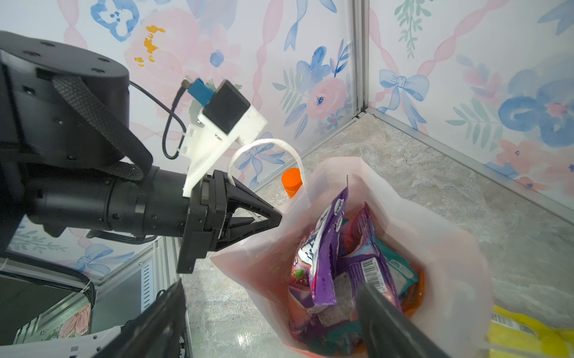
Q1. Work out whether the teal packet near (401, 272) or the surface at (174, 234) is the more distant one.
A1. the teal packet near (401, 272)

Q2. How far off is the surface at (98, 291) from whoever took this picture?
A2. 0.62 m

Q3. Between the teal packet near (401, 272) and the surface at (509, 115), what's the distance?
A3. 0.36 m

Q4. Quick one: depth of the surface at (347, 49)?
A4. 0.56 m

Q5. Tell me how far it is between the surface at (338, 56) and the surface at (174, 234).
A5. 0.60 m

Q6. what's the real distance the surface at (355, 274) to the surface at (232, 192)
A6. 0.17 m

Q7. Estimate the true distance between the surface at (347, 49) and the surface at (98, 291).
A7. 1.00 m

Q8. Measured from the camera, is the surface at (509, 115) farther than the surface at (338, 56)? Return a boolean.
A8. false

